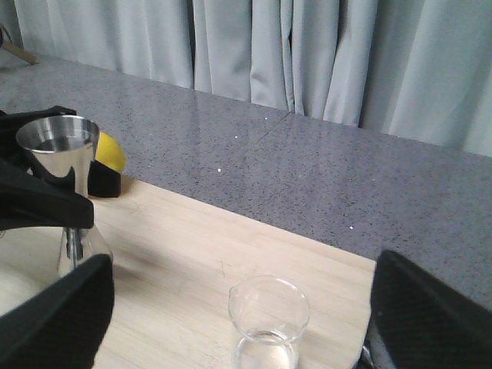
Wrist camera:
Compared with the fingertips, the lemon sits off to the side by 14.1 cm to the left.
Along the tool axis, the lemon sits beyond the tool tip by 28.0 cm.
